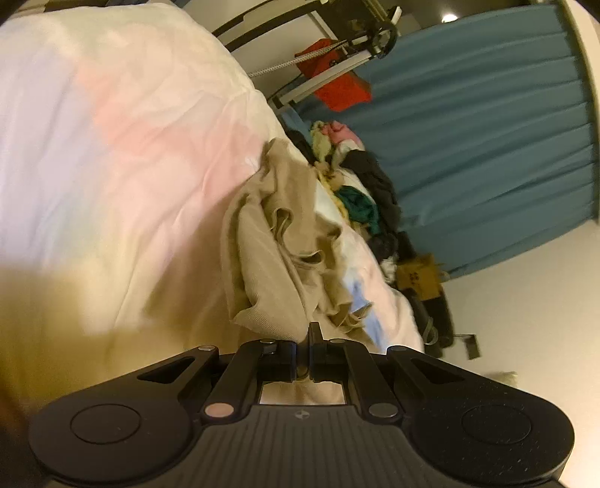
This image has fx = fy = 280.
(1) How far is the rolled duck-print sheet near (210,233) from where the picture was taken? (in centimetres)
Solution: Not visible
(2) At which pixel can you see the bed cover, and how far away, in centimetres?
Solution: (124,158), 20.0 cm
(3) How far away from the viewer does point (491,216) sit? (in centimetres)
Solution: 161.3 cm
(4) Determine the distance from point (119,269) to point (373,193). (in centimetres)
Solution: 119.1 cm
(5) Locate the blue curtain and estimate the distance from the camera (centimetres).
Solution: (480,143), 132.5 cm
